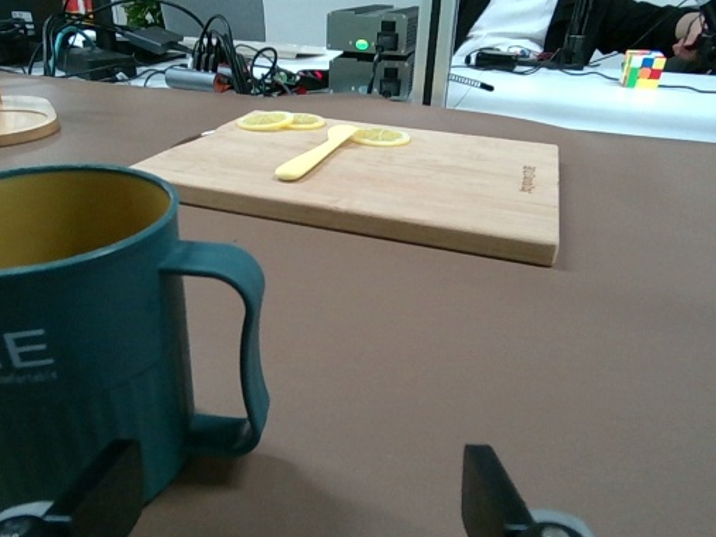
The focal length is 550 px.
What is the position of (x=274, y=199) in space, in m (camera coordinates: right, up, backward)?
(-0.060, 0.049, -0.389)

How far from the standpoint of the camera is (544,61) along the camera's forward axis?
4.063ft

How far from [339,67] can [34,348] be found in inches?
29.69

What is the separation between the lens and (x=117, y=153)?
1.705 feet

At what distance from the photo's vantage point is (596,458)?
0.689 ft

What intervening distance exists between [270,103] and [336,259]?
0.442 m

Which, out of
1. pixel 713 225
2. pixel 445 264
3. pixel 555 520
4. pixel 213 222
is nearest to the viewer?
pixel 555 520

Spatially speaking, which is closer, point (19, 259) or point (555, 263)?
point (19, 259)

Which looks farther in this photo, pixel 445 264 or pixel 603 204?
pixel 603 204

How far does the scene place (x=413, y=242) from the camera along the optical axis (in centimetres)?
36.9

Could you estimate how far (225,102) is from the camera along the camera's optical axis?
0.738 meters

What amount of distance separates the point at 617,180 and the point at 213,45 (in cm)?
64.2

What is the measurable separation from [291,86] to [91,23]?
515 millimetres

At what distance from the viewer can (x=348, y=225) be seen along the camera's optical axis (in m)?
0.378

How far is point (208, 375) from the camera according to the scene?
24.3cm

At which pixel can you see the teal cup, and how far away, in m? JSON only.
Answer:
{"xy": [38, 331], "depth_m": 0.131}

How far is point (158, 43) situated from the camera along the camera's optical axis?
1.076m

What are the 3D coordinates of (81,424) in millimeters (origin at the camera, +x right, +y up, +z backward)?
(-77, -43, -149)
